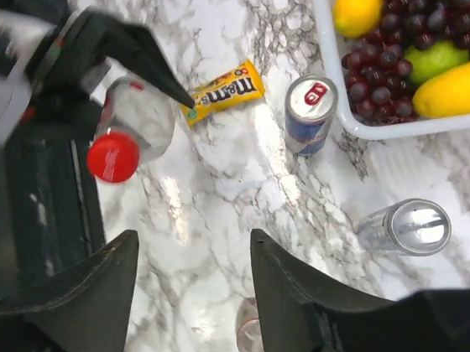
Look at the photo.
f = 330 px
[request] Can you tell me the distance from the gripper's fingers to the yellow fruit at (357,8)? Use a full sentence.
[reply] The distance from the fingertips to the yellow fruit at (357,8) is 0.41m.
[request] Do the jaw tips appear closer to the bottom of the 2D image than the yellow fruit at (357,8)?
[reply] Yes.
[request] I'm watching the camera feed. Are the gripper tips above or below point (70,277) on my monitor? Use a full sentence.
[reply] The gripper tips appear above point (70,277) in the image.
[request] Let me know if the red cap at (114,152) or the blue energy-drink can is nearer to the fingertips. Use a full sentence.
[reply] From the fingertips, the nearer of the red cap at (114,152) and the blue energy-drink can is the red cap.
